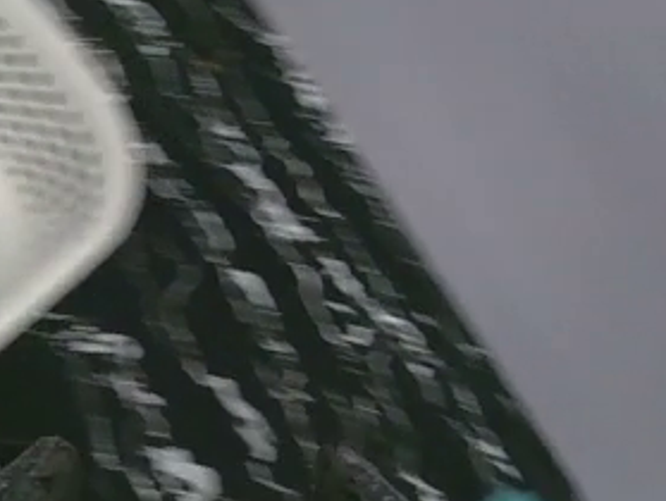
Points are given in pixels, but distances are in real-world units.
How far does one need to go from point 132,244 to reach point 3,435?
0.139 metres

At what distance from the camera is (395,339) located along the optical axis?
605mm

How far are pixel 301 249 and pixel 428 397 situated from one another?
0.407 feet

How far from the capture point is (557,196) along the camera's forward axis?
648mm

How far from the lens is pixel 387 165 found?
673 millimetres

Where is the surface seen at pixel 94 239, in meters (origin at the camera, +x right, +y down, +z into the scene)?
(-0.103, -0.005, 0.396)

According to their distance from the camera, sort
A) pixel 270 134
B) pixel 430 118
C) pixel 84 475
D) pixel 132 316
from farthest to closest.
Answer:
pixel 430 118, pixel 270 134, pixel 132 316, pixel 84 475

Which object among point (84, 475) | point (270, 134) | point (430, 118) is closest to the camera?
point (84, 475)

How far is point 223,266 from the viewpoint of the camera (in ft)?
1.798

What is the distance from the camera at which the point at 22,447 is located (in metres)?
0.423

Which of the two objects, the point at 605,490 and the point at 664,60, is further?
the point at 605,490

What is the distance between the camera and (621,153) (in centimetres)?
61.5

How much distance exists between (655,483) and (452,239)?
22.3 centimetres

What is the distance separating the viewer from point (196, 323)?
0.517 meters

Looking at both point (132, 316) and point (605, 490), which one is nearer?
point (132, 316)

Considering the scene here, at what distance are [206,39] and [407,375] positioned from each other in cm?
25.8

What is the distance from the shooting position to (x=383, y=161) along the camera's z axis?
673mm

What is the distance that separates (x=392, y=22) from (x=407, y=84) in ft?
0.144

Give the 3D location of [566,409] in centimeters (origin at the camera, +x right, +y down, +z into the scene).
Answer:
(16.3, 11.3, 67.4)

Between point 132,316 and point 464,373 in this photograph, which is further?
point 464,373

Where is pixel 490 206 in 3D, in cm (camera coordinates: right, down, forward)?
(10.9, -2.9, 68.0)

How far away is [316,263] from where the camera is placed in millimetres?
594

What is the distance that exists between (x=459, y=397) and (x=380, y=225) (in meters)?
0.127
